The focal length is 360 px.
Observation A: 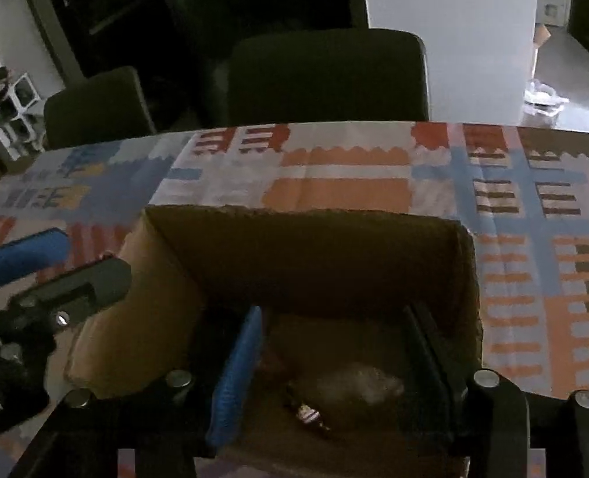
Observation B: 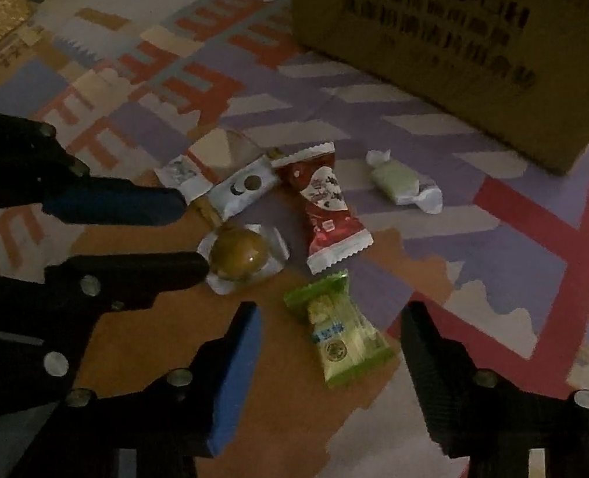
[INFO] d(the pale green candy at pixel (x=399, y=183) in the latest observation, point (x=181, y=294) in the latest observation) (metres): 0.13
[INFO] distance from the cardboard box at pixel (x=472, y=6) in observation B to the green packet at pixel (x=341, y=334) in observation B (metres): 0.18
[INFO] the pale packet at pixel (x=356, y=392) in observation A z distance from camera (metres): 0.27
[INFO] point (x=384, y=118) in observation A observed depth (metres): 0.54
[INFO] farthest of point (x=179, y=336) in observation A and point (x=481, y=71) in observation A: point (x=481, y=71) in observation A
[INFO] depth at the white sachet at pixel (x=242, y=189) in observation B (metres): 0.19
